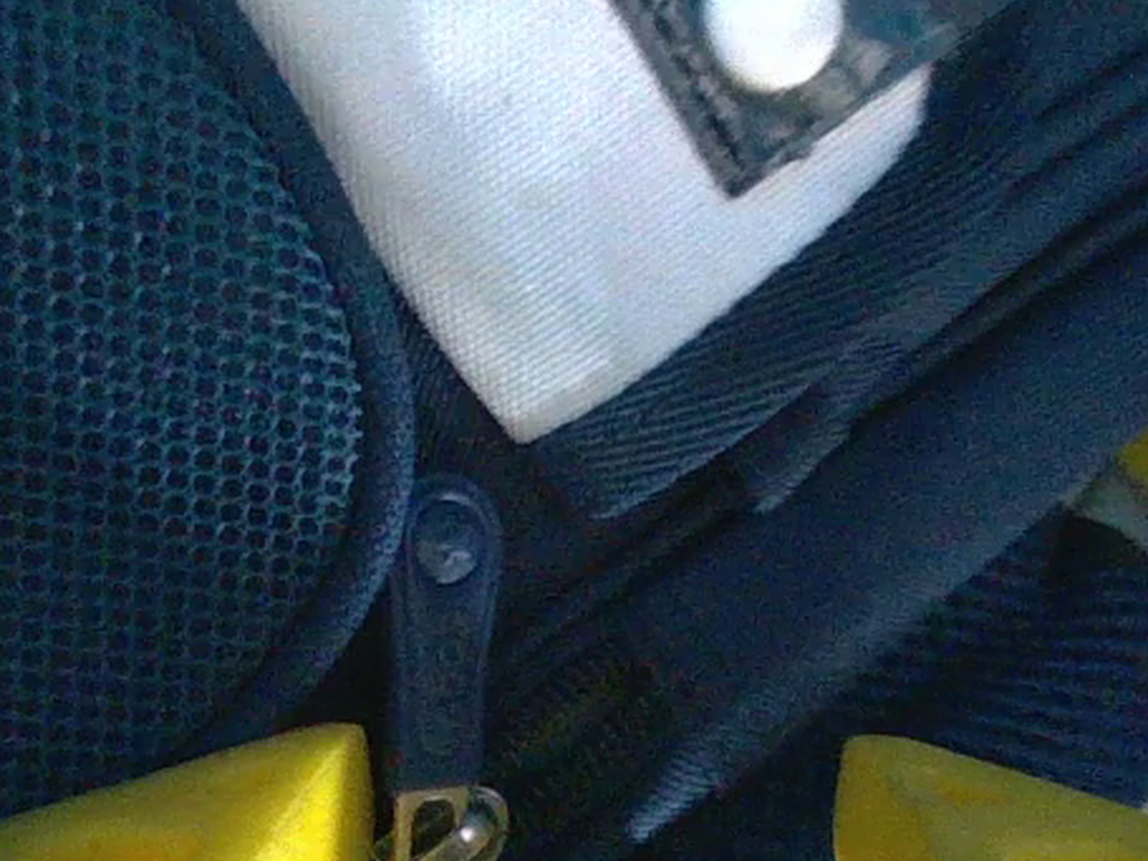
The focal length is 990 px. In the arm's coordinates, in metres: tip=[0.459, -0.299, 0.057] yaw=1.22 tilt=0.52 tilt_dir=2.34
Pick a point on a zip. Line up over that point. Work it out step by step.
Zip: pixel (445, 839)
Going straight down, the gripper lands at: (571, 738)
Error right in the image ≈ -0.015 m
Error up in the image ≈ -0.006 m
Image right, in the arm's axes = (cos(yaw), sin(yaw)) = (cos(1.22), sin(1.22)) = (0.344, 0.939)
Image up, in the arm's axes = (-sin(yaw), cos(yaw)) = (-0.939, 0.344)
Move = error right × image right + error up × image up = -0.015 × (0.344, 0.939) + (-0.006) × (-0.939, 0.344) = (0.000, -0.016) m
Goal = tip + move = (0.459, -0.299) + (0.000, -0.016) = (0.459, -0.315) m
Length of the move = √(0.000² + (-0.016)²) = 0.016 m
Lined up before the move (within 0.02 m)? 0.016 < 0.02, so yes
